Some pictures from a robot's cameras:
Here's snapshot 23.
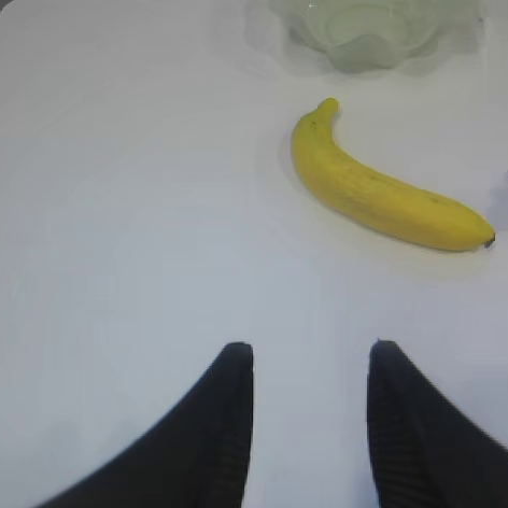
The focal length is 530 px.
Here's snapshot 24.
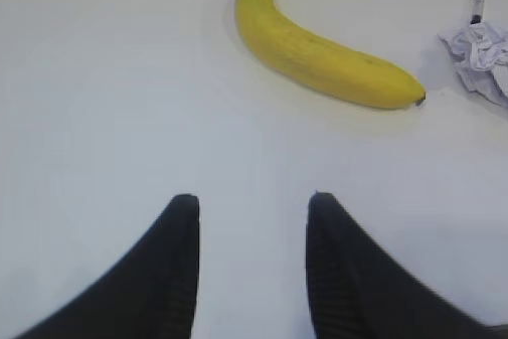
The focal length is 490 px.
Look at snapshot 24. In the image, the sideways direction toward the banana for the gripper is right.
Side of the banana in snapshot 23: right.
